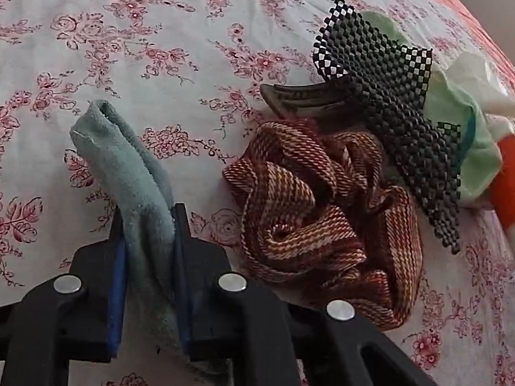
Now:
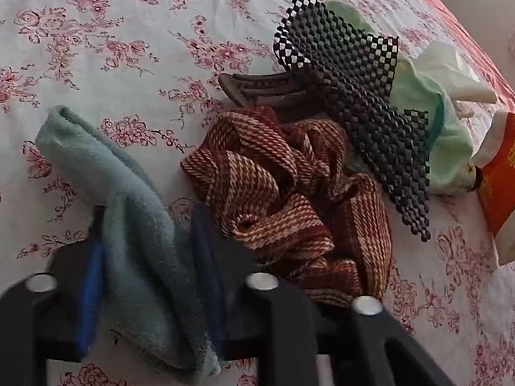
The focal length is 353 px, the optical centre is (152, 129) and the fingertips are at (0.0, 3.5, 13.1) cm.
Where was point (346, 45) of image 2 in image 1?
[382, 56]
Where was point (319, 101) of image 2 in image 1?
[358, 113]
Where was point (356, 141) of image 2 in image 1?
[392, 153]
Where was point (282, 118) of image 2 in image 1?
[322, 130]
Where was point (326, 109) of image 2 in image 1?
[364, 121]
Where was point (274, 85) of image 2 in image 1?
[313, 96]
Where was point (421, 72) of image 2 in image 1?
[454, 84]
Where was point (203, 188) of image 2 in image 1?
[242, 197]
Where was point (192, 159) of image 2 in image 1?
[233, 169]
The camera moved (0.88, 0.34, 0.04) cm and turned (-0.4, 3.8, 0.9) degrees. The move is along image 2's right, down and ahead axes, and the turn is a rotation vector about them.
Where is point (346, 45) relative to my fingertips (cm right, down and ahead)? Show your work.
Same point in image 1: (382, 56)
Lens distortion: too large to triangulate
Depth by eye ≈ 18.0 cm
Right of the camera ≈ 11.4 cm
Down from the camera ≈ -5.0 cm
From the fingertips = (right, down, depth) - fingertips = (11.4, -5.0, 18.0) - (0.0, 3.5, 13.1) = (11.4, -8.5, 4.9) cm
Would the fingertips close on that exact spot? no
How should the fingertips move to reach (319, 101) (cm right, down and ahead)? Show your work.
Same point in image 1: (358, 113)
Lens distortion: too large to triangulate
Depth by eye ≈ 16.4 cm
Right of the camera ≈ 8.5 cm
Down from the camera ≈ -1.4 cm
From the fingertips = (right, down, depth) - fingertips = (8.5, -1.4, 16.4) - (0.0, 3.5, 13.1) = (8.5, -4.9, 3.3) cm
Would the fingertips close on that exact spot? no
